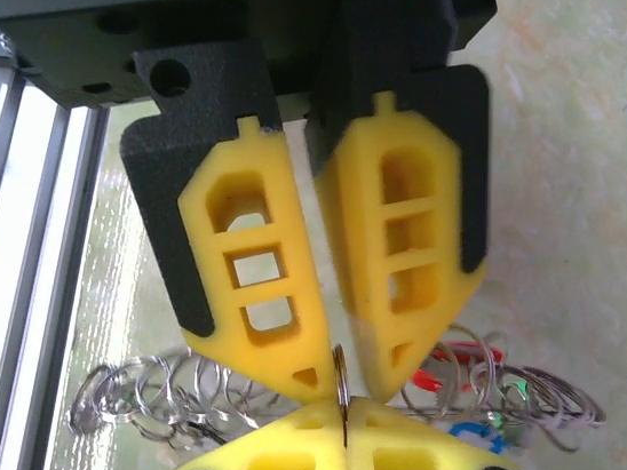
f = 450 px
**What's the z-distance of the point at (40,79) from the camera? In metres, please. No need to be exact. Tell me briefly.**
From the viewpoint of this photo, the point at (40,79) is 0.09m away.

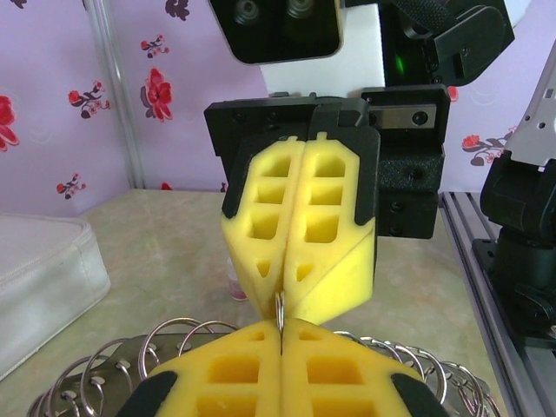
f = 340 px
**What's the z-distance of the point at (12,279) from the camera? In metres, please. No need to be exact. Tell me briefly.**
From the viewpoint of this photo, the point at (12,279) is 0.33m away.

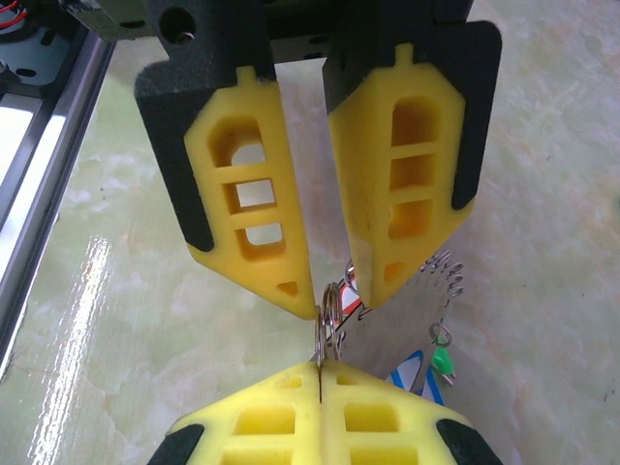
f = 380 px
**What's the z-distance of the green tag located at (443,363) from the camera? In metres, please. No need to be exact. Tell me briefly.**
From the viewpoint of this photo, the green tag located at (443,363) is 0.21m away.

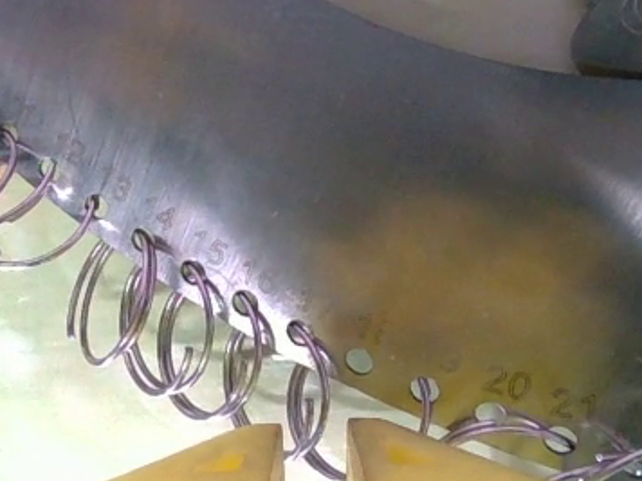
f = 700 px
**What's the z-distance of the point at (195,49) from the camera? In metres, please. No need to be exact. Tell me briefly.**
From the viewpoint of this photo, the point at (195,49) is 0.10m away.

